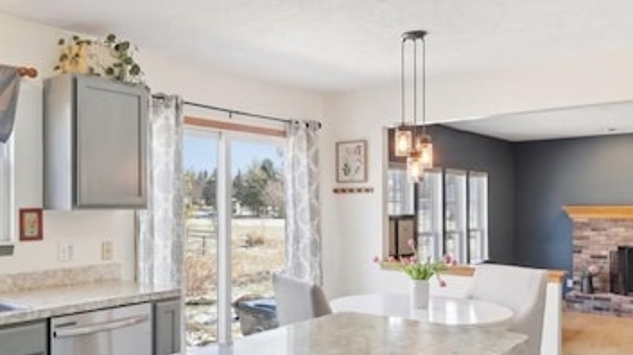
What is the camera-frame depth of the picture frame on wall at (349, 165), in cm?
531.6
